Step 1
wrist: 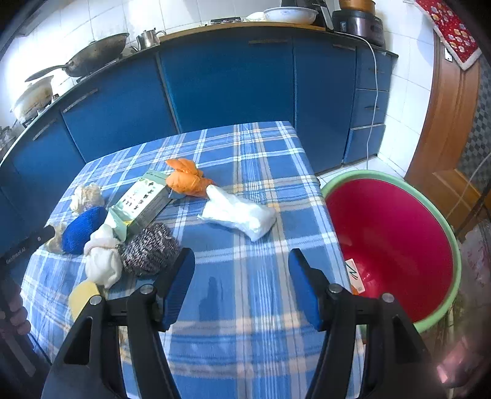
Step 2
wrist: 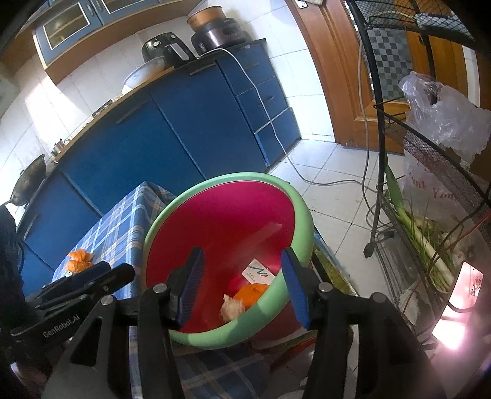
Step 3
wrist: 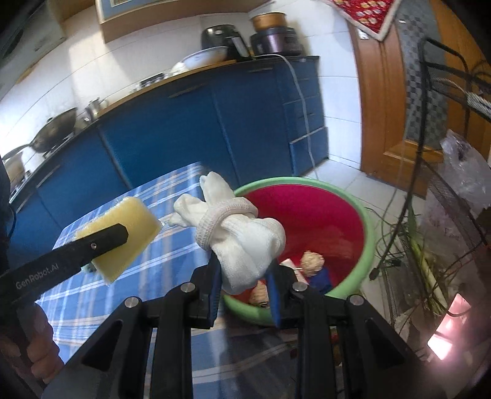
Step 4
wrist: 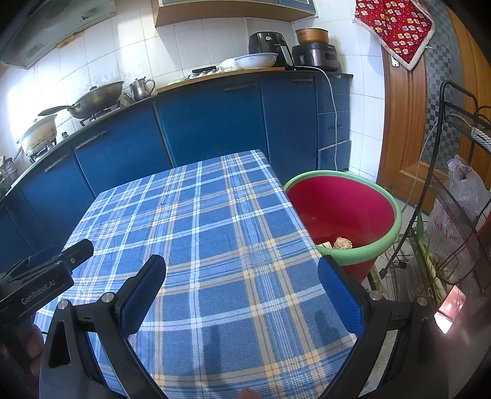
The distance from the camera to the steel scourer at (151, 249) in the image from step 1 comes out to 5.6 in.
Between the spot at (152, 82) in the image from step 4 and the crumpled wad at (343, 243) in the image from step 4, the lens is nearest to the crumpled wad at (343, 243) in the image from step 4.
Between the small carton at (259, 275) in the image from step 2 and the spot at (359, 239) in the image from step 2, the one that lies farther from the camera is the spot at (359, 239) in the image from step 2.
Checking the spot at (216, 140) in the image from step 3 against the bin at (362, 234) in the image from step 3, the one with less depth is the bin at (362, 234) in the image from step 3.
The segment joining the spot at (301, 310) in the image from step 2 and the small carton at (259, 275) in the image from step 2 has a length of 13.3 in.
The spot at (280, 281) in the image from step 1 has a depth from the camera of 5.7 in.
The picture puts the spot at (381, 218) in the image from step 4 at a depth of 12.7 in.
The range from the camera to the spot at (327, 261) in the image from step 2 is 14.5 in.
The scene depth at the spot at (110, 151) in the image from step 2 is 22.3 in.
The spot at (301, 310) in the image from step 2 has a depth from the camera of 2.8 in.
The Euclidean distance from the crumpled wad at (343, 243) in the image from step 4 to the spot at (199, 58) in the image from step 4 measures 50.8 in.
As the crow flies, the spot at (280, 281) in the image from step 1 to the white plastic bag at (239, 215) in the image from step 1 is 2.6 in.
